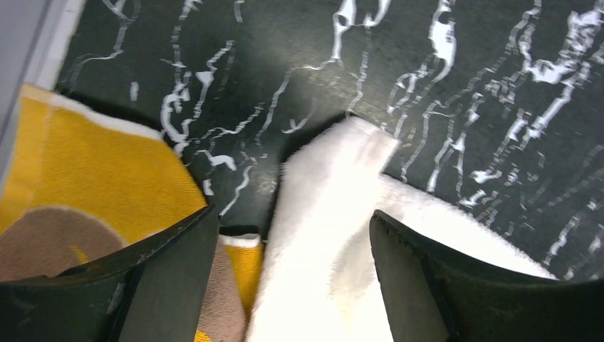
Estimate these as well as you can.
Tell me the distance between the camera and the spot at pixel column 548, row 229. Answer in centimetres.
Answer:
25.3 centimetres.
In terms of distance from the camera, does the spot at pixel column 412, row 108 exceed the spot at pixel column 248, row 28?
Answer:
Yes.
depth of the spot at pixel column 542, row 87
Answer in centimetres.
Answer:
20.3 centimetres.
